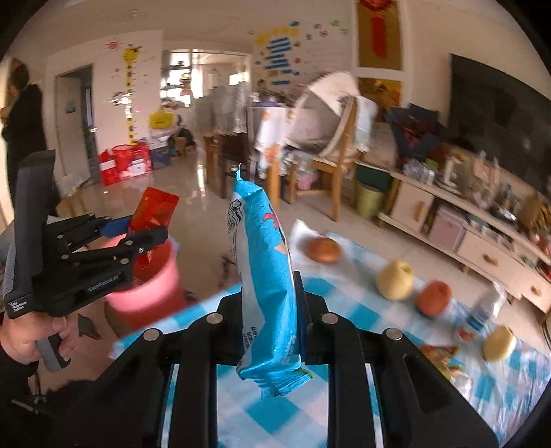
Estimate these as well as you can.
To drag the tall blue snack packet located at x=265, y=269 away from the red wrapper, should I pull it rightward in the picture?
yes

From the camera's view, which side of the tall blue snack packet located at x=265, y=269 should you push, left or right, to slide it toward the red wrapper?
right

